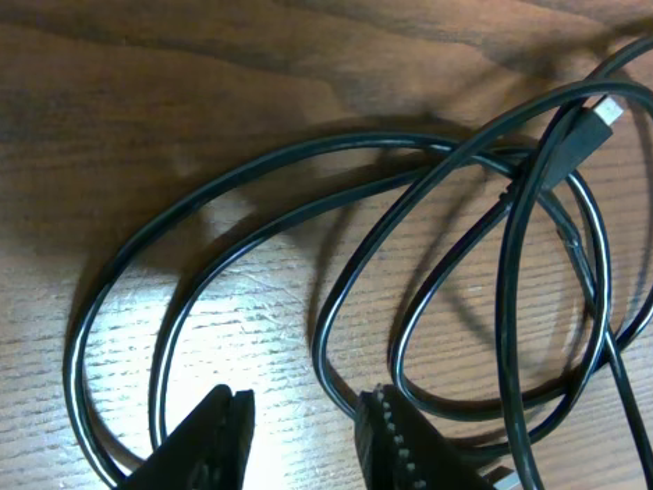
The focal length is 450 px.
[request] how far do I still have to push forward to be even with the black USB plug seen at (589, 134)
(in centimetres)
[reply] 5.9 cm
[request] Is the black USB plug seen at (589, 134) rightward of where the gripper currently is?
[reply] Yep
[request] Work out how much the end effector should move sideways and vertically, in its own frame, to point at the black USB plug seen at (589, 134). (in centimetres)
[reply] Right: 8.1 cm, up: 4.6 cm
